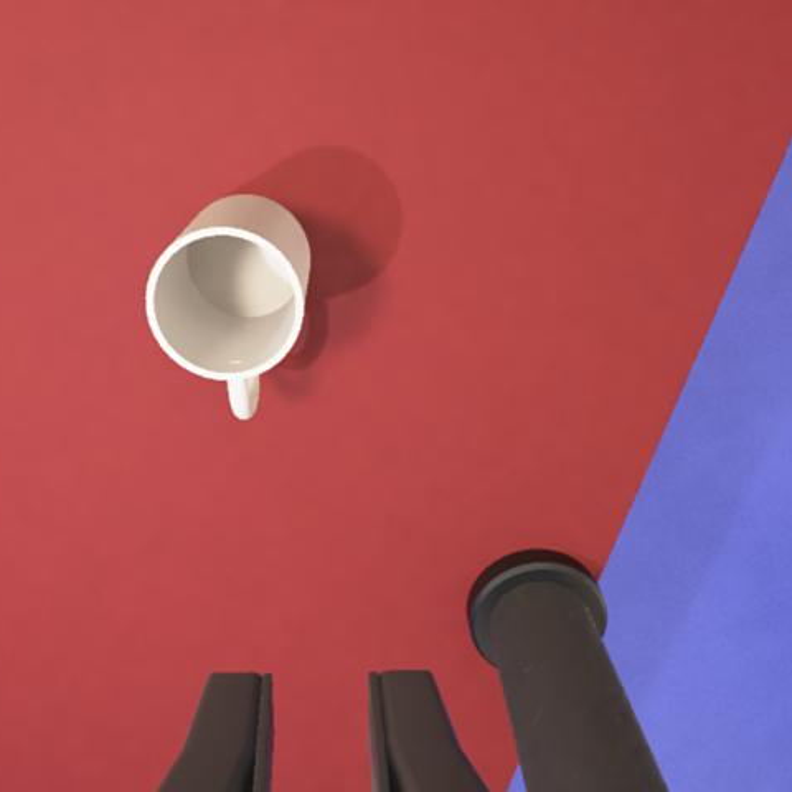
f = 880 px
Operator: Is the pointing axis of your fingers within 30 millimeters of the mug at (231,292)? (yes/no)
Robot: no
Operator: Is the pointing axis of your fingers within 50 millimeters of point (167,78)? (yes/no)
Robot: no
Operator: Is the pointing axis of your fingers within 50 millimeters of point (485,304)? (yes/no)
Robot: no
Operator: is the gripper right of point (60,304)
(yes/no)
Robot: yes
